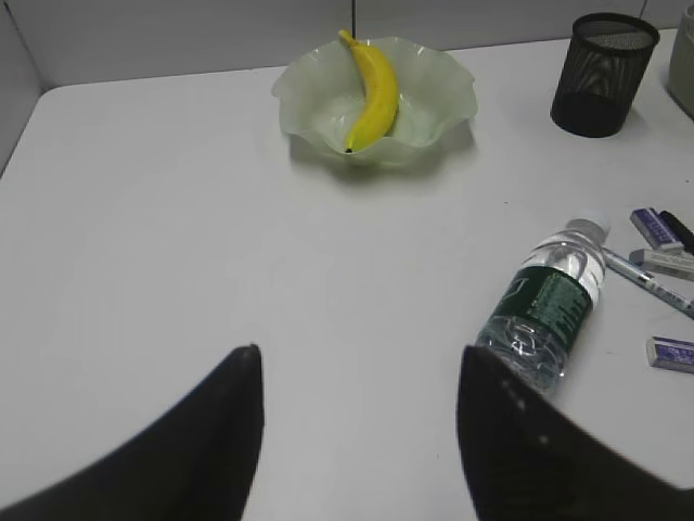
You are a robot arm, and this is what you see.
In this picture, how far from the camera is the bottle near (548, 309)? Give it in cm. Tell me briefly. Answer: Estimated at 36.2 cm.
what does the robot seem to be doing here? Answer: tidying or sorting items on a table
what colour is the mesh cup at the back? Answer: black
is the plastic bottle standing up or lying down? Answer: it's lying on its side on the table.
